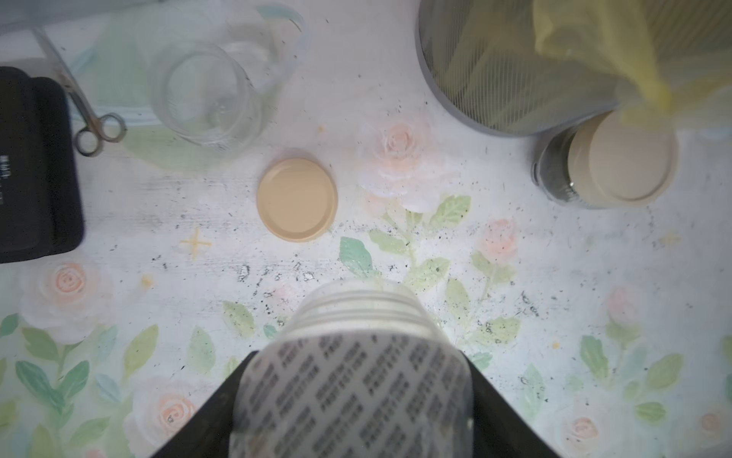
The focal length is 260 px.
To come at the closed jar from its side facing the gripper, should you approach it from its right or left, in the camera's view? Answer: Left
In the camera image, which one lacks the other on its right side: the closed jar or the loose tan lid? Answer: The closed jar
